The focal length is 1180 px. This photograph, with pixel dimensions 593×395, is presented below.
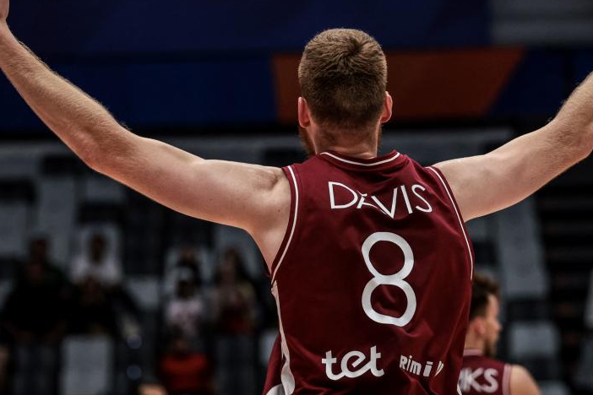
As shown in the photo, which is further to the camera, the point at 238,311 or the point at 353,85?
the point at 238,311

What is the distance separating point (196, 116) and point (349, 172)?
510 inches

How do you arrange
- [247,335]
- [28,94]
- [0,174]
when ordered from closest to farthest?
1. [28,94]
2. [247,335]
3. [0,174]

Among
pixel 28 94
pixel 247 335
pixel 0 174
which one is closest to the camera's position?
pixel 28 94

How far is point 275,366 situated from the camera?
2.60 m

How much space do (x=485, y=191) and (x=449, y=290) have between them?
28 centimetres

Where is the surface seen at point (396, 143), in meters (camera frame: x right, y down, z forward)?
(1.48, -0.80, 17.39)

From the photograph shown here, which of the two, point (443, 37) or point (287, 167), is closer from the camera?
point (287, 167)

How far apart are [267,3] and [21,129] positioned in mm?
3675

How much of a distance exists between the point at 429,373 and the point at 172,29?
1280 cm

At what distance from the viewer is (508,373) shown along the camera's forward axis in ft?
16.9

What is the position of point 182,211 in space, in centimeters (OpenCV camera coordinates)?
(-25, 3, 257)

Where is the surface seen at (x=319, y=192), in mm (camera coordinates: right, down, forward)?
(51, -10, 2586)

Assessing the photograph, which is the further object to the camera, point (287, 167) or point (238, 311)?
point (238, 311)

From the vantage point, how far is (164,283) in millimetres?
16052

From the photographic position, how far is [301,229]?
2.55 meters

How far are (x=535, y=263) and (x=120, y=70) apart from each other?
6.00 meters

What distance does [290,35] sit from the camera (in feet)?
49.2

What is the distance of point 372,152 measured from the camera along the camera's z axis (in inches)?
106

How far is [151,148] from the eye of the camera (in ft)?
8.22

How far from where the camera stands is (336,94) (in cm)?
259

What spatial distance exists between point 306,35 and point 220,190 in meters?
12.5

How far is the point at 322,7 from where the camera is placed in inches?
586
